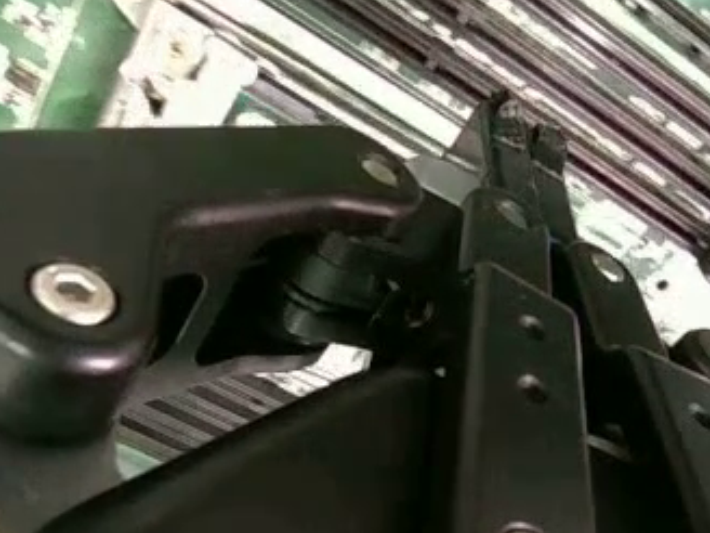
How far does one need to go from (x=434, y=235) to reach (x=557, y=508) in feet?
0.189

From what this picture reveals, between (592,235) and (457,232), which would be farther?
(592,235)

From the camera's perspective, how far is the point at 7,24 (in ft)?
0.573

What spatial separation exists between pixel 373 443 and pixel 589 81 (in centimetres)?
10.7

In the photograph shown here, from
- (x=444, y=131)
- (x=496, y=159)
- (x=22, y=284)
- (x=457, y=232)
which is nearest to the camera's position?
(x=22, y=284)

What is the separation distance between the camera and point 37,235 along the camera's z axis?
0.272 ft

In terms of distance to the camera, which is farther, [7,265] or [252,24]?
[252,24]

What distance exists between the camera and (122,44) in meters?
0.174

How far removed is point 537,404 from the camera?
88 millimetres

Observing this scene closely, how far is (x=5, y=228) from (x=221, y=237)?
0.025m

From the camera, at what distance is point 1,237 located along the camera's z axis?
0.081 meters

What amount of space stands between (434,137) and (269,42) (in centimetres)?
3.6

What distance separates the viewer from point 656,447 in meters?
0.094

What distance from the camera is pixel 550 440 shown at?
83 mm

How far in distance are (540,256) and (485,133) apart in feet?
0.131

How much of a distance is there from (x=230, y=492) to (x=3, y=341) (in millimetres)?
22

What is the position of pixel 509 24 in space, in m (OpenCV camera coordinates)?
(0.029, -0.044, 0.162)

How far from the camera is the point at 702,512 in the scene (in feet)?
0.273

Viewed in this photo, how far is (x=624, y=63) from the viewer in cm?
16.3

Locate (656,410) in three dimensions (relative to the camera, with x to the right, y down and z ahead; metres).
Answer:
(0.036, 0.017, 0.098)

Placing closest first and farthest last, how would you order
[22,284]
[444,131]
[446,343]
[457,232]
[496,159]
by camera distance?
[22,284]
[446,343]
[457,232]
[496,159]
[444,131]

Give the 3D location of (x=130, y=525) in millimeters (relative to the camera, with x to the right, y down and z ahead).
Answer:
(-17, 20, 65)

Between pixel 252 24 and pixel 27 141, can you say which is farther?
pixel 252 24
